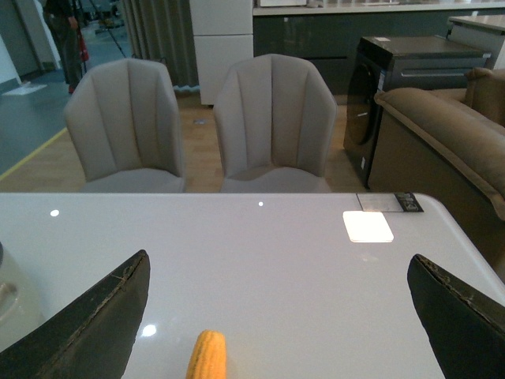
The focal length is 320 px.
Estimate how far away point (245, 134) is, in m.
1.26
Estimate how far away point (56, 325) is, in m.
0.07
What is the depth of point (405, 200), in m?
0.74
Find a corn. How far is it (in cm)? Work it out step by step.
Position in the image: (207, 362)
Edge pixels: (192, 354), (226, 354)
Size in pixels = 226 - 192 = 34 px
Actual size ~ 4.2 cm
Distance from the camera = focal length * actual size / size in pixels = 320 * 4.2 / 34 = 39.5 cm
